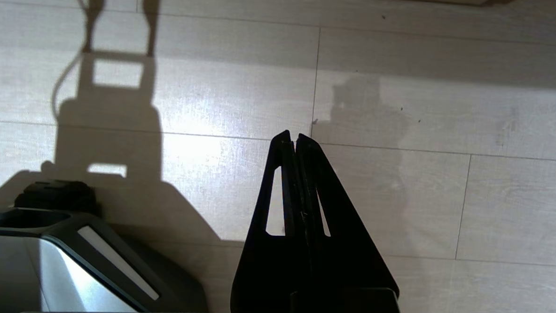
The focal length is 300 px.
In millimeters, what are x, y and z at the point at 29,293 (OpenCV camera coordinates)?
(-241, 133, 288)

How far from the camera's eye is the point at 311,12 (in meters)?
0.499

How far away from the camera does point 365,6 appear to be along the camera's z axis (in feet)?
1.642

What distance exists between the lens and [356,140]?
529 millimetres

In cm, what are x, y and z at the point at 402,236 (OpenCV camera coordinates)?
(22.3, 14.3, 55.3)

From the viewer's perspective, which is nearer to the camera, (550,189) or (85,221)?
(85,221)

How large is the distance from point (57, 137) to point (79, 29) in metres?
0.187

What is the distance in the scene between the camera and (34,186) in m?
0.422

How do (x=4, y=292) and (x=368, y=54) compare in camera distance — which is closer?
(x=4, y=292)

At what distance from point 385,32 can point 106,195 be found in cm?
55.7

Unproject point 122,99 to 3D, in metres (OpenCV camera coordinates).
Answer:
(-0.266, -0.097, 0.507)

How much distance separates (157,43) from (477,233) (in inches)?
25.99

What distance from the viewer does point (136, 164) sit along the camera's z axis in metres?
0.522

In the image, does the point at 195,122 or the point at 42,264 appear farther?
the point at 195,122

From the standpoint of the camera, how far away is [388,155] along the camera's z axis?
0.535 metres

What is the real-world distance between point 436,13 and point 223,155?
430 mm

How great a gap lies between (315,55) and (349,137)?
151mm

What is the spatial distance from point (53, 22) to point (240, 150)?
1.232 ft

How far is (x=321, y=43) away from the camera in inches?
19.95

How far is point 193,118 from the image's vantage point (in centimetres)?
51.6

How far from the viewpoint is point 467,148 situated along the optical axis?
53.9 centimetres
